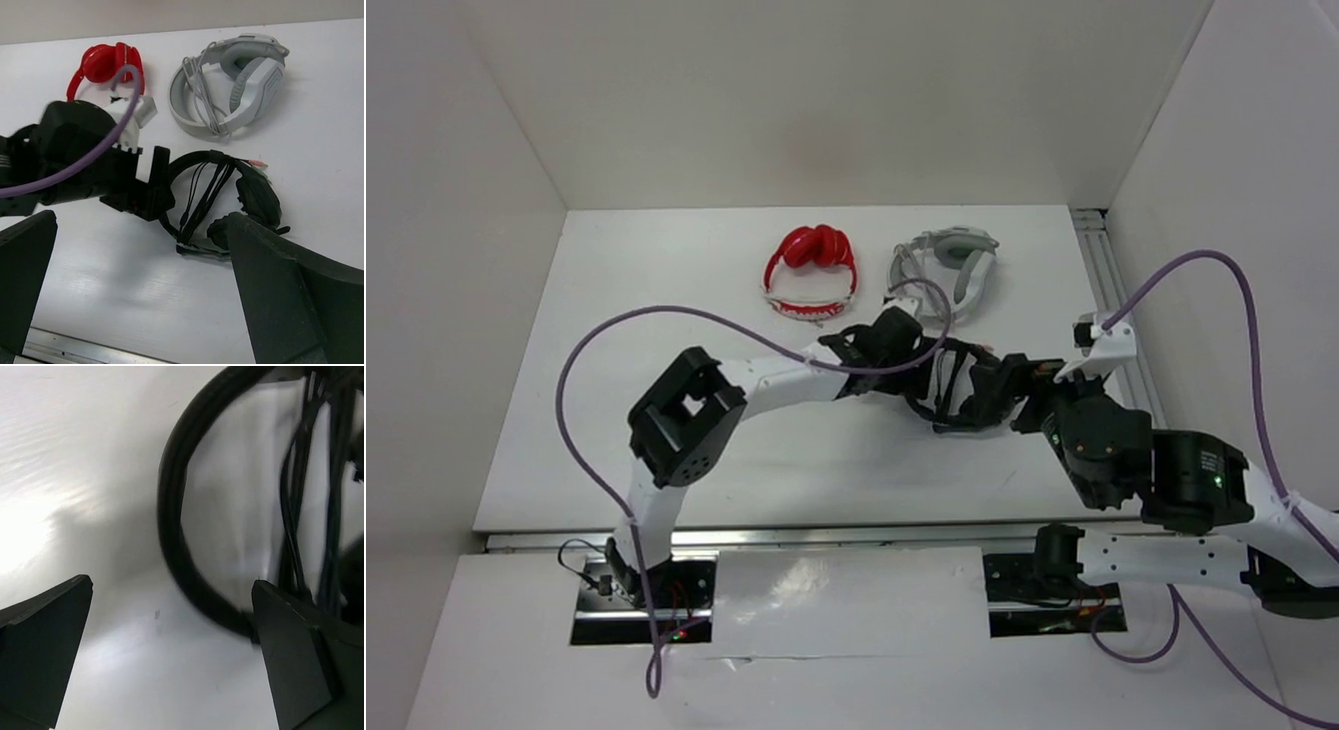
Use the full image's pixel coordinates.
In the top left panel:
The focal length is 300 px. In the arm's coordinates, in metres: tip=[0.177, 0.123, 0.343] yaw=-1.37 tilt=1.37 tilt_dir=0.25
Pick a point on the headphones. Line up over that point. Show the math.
Headphones: at (257, 199)
Spot straight below the gripper: (204, 299)
Gap right in the picture ≈ 0.090 m
Gap up in the picture ≈ 0.125 m
Picture right, in the arm's axes = (cos(yaw), sin(yaw)) = (cos(-1.37), sin(-1.37)) = (0.199, -0.980)
Picture up, in the arm's axes = (-sin(yaw), cos(yaw)) = (0.980, 0.199)
Move = gap right * picture right + gap up * picture up = 0.090 * (0.199, -0.980) + 0.125 * (0.980, 0.199) = (0.140, -0.063) m
New position = tip + move = (0.177, 0.123) + (0.140, -0.063) = (0.317, 0.060) m
Length of the move = sqrt(0.140^2 + (-0.063)^2) = 0.154 m
Lined up to begin with (within 0.02 m)? 0.154 >= 0.02, so no
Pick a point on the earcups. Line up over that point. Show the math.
Earcups: at (217, 230)
Spot straight below the gripper: (204, 299)
Gap right in the picture ≈ 0.030 m
Gap up in the picture ≈ 0.083 m
Picture right, in the arm's axes = (cos(yaw), sin(yaw)) = (cos(-1.37), sin(-1.37)) = (0.199, -0.980)
Picture up, in the arm's axes = (-sin(yaw), cos(yaw)) = (0.980, 0.199)
Move = gap right * picture right + gap up * picture up = 0.030 * (0.199, -0.980) + 0.083 * (0.980, 0.199) = (0.087, -0.013) m
New position = tip + move = (0.177, 0.123) + (0.087, -0.013) = (0.264, 0.110) m
Length of the move = sqrt(0.087^2 + (-0.013)^2) = 0.088 m
Lined up to begin with (within 0.02 m)? 0.088 >= 0.02, so no
